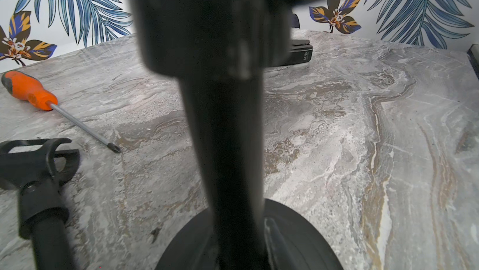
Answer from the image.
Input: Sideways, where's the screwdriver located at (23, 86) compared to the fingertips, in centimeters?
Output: 29.2 left
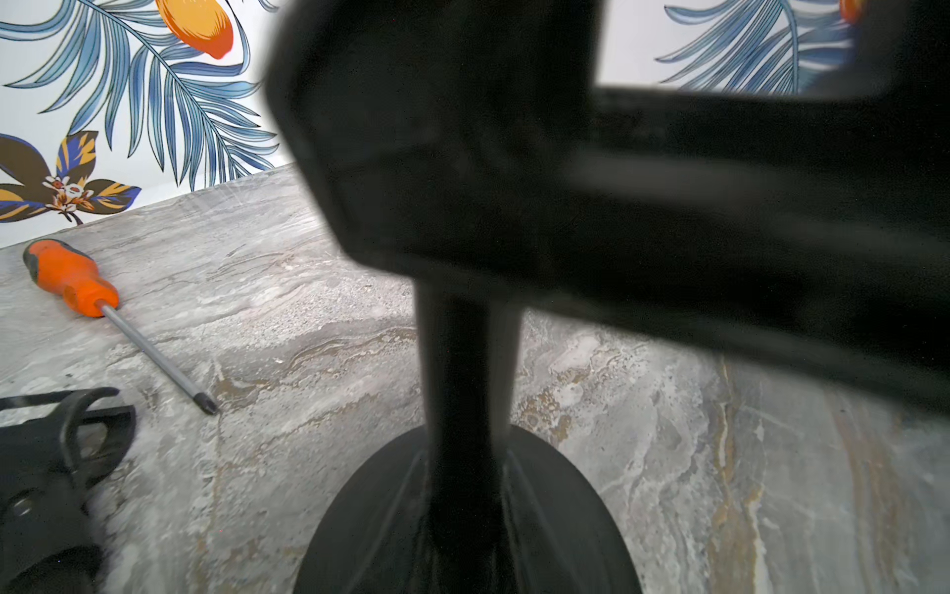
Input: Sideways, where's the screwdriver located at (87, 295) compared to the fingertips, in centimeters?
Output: 25.7 left
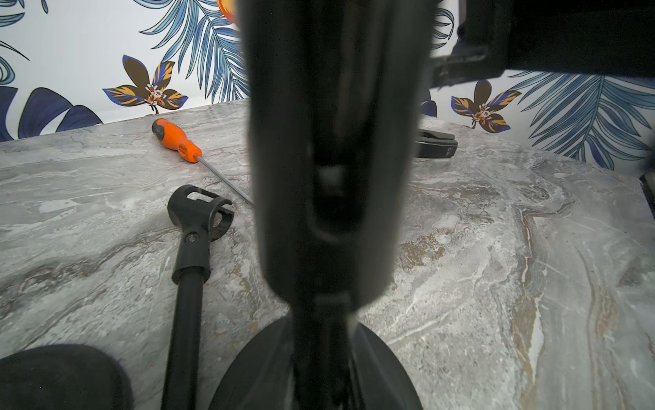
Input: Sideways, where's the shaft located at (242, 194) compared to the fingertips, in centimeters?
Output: 9.3 left
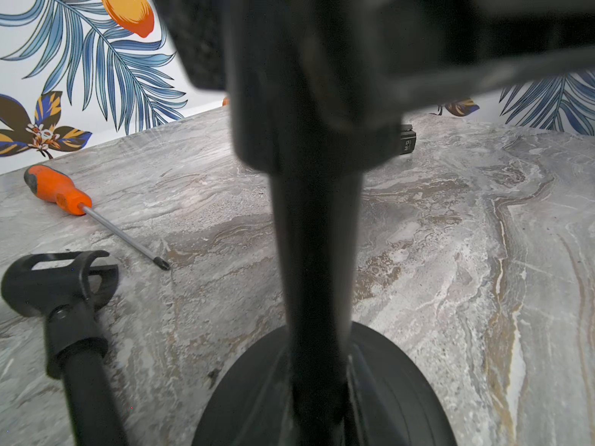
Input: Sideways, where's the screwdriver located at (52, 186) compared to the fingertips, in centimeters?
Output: 27.9 left
